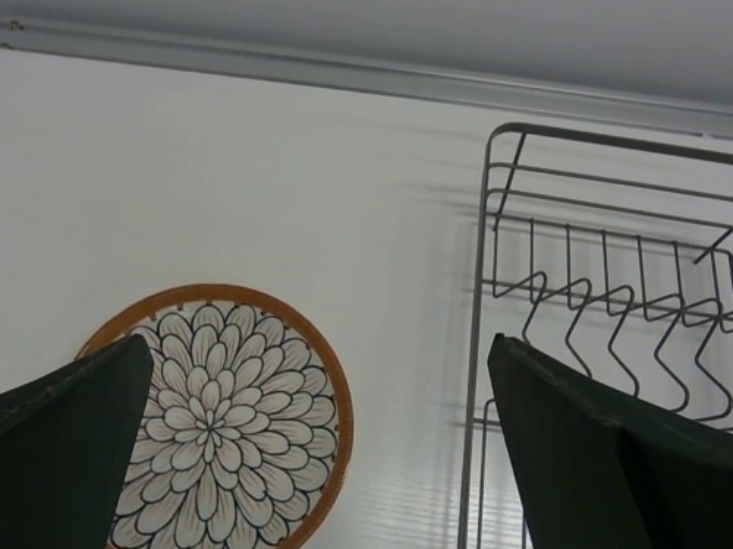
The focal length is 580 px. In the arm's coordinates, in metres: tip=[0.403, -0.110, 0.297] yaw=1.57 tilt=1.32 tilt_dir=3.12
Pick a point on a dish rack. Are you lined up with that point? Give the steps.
Dish rack: pixel (645, 259)
Going straight down, the gripper lands at: (303, 479)
Offset right in the image: about 0.290 m
Offset up in the image: about 0.176 m
Image right, in the arm's axes = (cos(yaw), sin(yaw)) = (cos(1.57), sin(1.57)) = (0.001, 1.000)
Image up, in the arm's axes = (-sin(yaw), cos(yaw)) = (-1.000, 0.001)
Move = offset right * image right + offset up * image up = 0.290 * (0.001, 1.000) + 0.176 * (-1.000, 0.001) = (-0.176, 0.290) m
Target = tip + move = (0.403, -0.110) + (-0.176, 0.290) = (0.227, 0.180) m
Distance to move = sqrt((-0.176)^2 + 0.290^2) = 0.339 m
Lined up (within 0.02 m)? 0.339 >= 0.02, so no
